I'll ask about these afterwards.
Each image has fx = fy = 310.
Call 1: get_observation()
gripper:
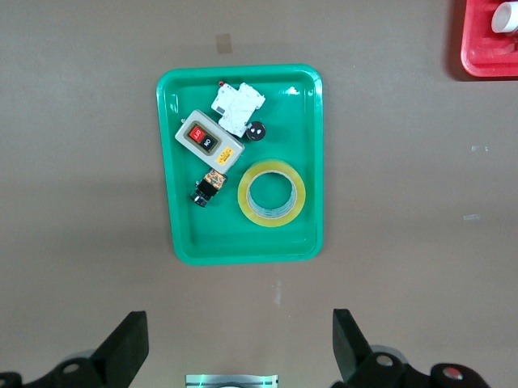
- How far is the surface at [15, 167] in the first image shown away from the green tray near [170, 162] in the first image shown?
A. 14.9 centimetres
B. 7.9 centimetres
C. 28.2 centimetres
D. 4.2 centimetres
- C
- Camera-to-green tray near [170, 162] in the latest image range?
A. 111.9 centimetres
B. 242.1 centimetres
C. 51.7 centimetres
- C
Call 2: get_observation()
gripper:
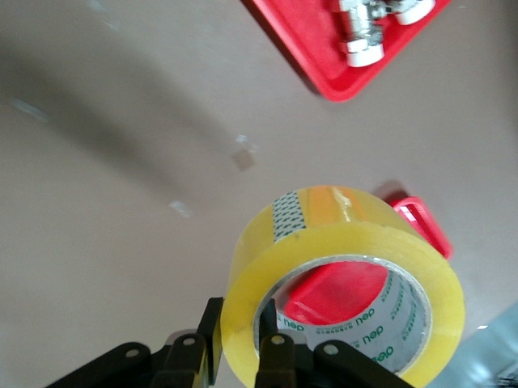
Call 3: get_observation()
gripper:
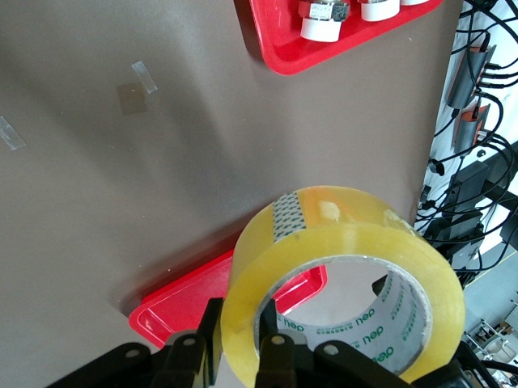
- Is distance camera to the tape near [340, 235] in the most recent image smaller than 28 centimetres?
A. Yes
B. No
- A
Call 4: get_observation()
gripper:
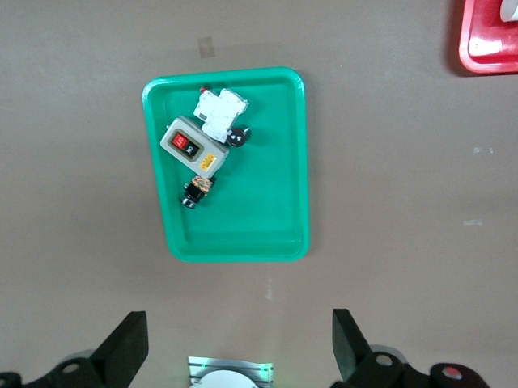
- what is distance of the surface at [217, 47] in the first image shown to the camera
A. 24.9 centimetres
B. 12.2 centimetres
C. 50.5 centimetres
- C
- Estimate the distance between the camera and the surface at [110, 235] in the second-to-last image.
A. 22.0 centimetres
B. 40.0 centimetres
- B
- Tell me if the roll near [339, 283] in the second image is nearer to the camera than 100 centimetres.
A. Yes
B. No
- A
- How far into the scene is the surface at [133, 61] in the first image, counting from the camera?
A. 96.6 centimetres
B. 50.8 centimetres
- B
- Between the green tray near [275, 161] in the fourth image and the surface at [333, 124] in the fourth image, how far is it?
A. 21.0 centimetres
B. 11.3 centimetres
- B
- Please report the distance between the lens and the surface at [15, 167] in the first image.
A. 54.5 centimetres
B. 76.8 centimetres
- A
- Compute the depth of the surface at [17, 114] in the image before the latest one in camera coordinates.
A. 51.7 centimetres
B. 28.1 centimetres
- B
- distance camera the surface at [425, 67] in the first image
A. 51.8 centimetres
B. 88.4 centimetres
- A
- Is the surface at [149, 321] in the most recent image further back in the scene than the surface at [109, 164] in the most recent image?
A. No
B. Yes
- B
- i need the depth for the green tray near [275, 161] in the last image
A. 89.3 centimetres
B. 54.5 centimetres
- B
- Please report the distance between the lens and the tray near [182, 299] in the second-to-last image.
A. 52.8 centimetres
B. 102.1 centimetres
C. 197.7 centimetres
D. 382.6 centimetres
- A
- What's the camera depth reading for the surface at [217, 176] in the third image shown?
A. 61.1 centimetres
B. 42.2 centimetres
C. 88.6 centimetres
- B
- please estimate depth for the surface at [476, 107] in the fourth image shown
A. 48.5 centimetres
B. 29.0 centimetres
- A
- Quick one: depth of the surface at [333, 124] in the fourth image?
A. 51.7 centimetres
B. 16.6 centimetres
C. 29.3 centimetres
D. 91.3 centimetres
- A
